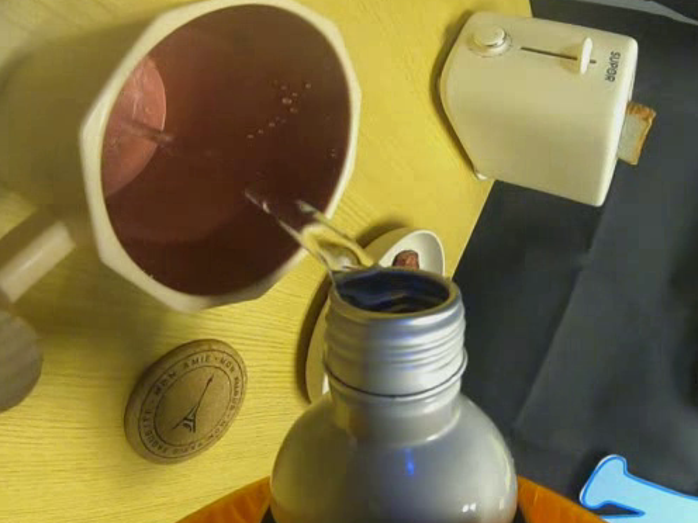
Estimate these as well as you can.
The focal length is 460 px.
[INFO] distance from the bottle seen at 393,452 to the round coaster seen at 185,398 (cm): 20
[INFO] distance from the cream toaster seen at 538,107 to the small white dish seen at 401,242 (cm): 18
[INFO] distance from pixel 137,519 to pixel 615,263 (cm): 68
